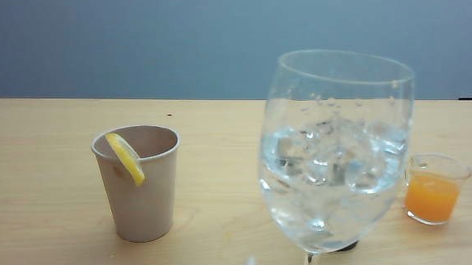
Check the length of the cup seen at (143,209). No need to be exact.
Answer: around 11 cm
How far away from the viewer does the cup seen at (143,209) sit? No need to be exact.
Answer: around 33 cm
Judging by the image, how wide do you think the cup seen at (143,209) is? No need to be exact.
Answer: around 6 cm
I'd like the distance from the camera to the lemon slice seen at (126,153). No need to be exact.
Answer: around 28 cm
